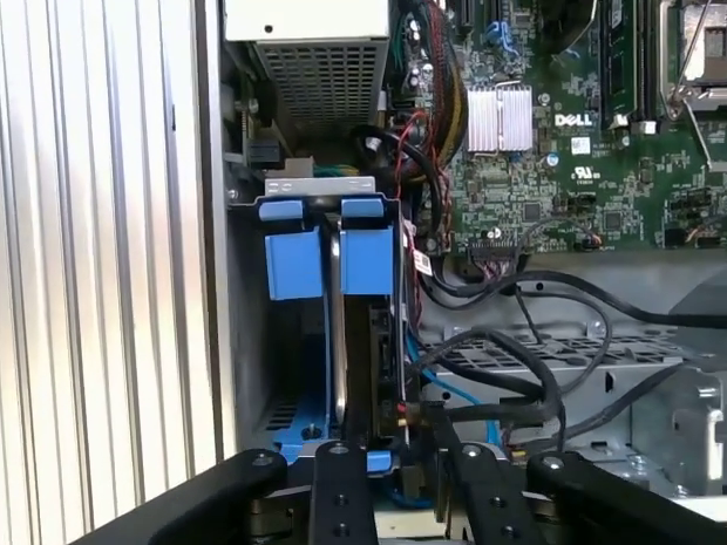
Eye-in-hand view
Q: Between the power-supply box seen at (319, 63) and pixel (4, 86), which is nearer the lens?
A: The power-supply box seen at (319, 63) is the nearer one.
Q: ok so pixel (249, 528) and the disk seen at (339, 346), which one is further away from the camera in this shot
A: The disk seen at (339, 346) is deeper.
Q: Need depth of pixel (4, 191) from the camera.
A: Roughly 33.1 centimetres from the viewpoint.
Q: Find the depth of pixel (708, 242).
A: 33.0 centimetres.
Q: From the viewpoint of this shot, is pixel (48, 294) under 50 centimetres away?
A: Yep.
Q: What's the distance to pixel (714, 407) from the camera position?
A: Maybe 19.1 centimetres.
